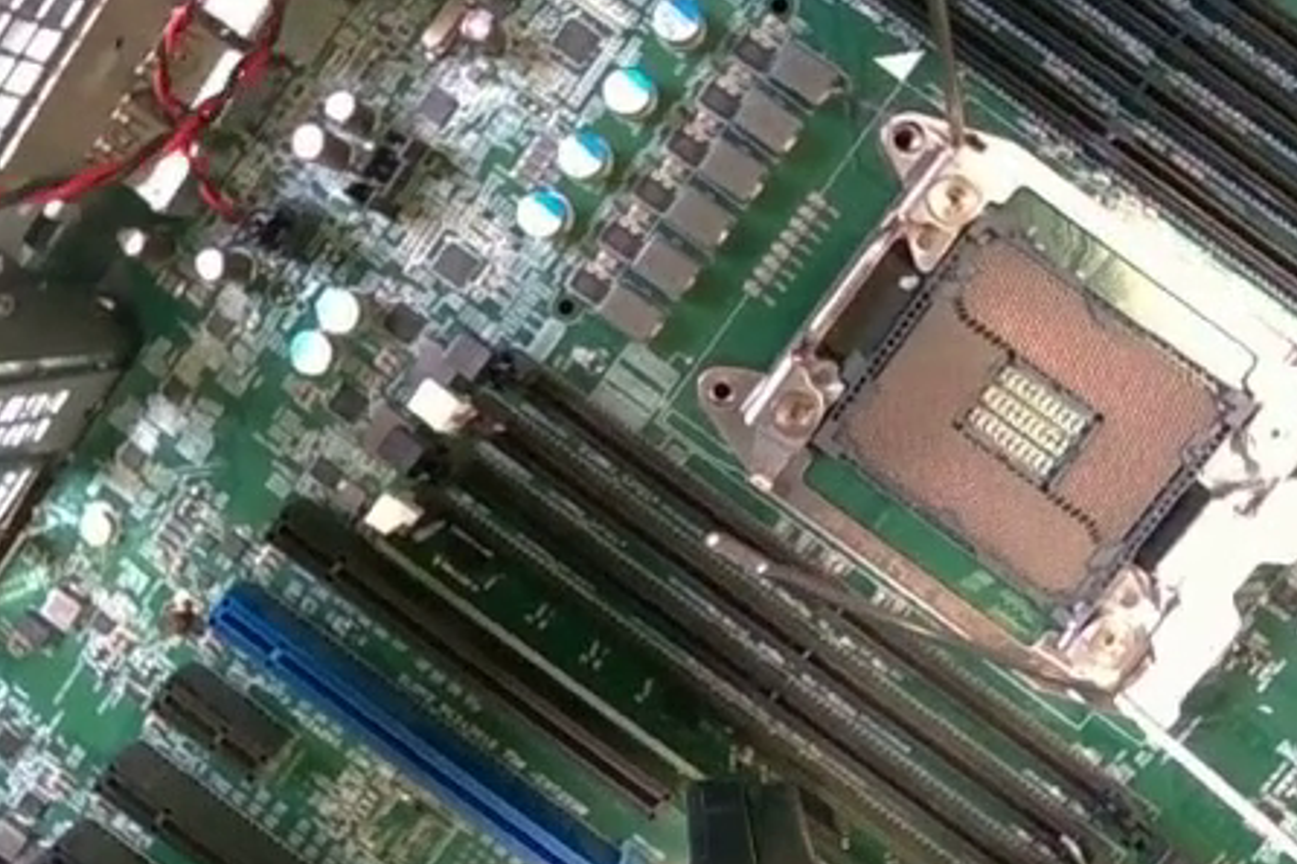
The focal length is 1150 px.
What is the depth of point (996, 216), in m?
0.20
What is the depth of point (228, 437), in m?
0.22
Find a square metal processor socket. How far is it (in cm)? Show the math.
Position in the image: (1016, 411)
Opposite edges: (894, 326), (1160, 513)
Apparent size = sqrt((1160 - 894)**2 + (513 - 326)**2) = 325 px
True size ~ 5.9 cm
Distance from the camera = focal length * true size / apparent size = 1150 * 5.9 / 325 = 20.9 cm
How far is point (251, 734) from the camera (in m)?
0.22
